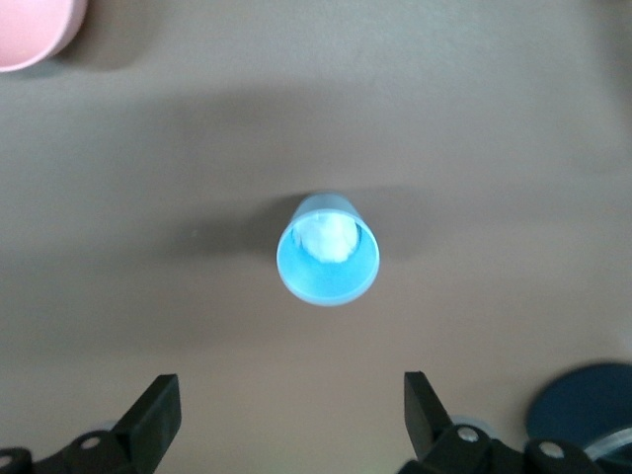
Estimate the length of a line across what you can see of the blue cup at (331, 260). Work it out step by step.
True size ~ 8.2 cm
Endpoints: (294, 214), (359, 296)
Size in pixels = sqrt((359 - 294)**2 + (296 - 214)**2) = 105 px
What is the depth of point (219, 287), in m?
0.391
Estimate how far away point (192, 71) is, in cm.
30.8
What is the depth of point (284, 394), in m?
0.451
